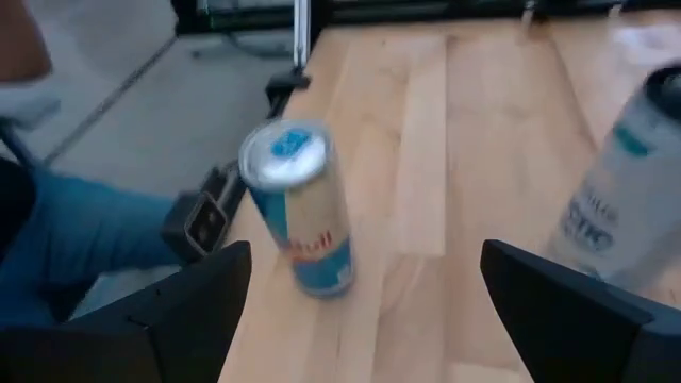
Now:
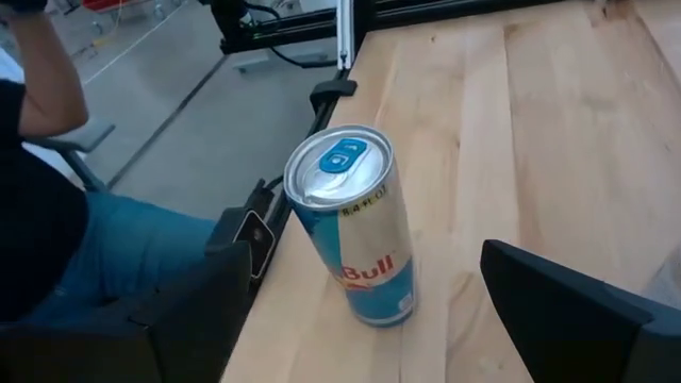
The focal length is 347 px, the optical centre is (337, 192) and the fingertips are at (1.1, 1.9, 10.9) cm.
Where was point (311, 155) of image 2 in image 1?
[263, 143]
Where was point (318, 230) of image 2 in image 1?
[268, 207]
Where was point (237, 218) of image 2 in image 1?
[194, 201]
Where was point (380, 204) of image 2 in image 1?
[322, 188]
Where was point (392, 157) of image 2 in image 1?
[332, 149]
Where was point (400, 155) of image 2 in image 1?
[346, 147]
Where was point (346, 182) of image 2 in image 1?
[293, 167]
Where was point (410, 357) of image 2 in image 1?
[348, 325]
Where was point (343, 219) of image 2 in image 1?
[289, 199]
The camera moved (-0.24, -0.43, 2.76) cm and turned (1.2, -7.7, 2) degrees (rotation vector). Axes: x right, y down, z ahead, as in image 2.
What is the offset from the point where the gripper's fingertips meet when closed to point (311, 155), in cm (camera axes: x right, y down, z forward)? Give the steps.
Same point in image 1: (263, 143)
Lens distortion: small
Without the rotation = (263, 143) rotated by (-1.2, 7.7, -2) degrees = (309, 153)
Shift in x = 309 - 311 = -2 px, too small to triangulate
Estimated depth ≈ 15.4 cm
Right of the camera = (x - centre x) * depth / focal length = (311 - 337) * 15.4 / 347 = -1.2 cm
Down from the camera = (y - centre y) * depth / focal length = (155 - 192) * 15.4 / 347 = -1.6 cm
Offset = (right, down, depth) - fingertips = (-1.2, -1.6, 15.4) - (1.1, 1.9, 10.9) = (-2.3, -3.5, 4.5) cm
Between the fingers? no
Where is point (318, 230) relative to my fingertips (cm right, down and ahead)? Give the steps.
Same point in image 1: (268, 207)
Lens distortion: small
Without the rotation = (268, 207) rotated by (-1.2, 7.7, -2) degrees = (316, 216)
Shift in y = 216 - 230 = -14 px
Pixels from centre = 216 - 192 = 24 px
Depth = (focal length * move down - pixels from centre * move ahead) / shift = (347 * (-0.43) - 24 * 2.76) / (-14) = (-149.21 - 66.24) / (-14) = -215.45 / (-14) = 15.4 cm
Right of the camera = (x - centre x) * depth / focal length = (318 - 337) * 15.4 / 347 = -0.8 cm
Down from the camera = (y - centre y) * depth / focal length = (230 - 192) * 15.4 / 347 = 1.7 cm
Offset = (right, down, depth) - fingertips = (-0.8, 1.7, 15.4) - (1.1, 1.9, 10.9) = (-1.9, -0.2, 4.5) cm
Between the fingers? no
